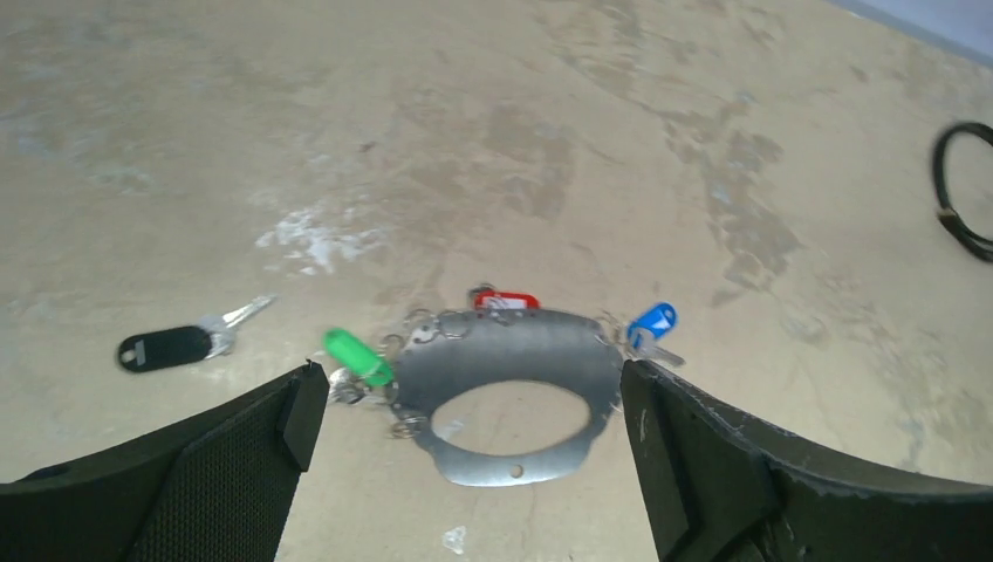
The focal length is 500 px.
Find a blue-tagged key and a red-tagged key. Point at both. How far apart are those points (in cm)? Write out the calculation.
Blue-tagged key: at (656, 322), depth: about 39.2 cm
Red-tagged key: at (491, 299), depth: about 35.5 cm
Offset in the image plane: about 12.9 cm
Depth offset = 39.2 - 35.5 = 3.7 cm
Distance = sqrt(offset in the image plane^2 + depth offset^2) = sqrt(12.9^2 + 3.7^2) = 13.4 cm
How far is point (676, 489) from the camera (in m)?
0.105
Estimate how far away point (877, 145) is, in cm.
50.4
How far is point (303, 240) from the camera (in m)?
0.324
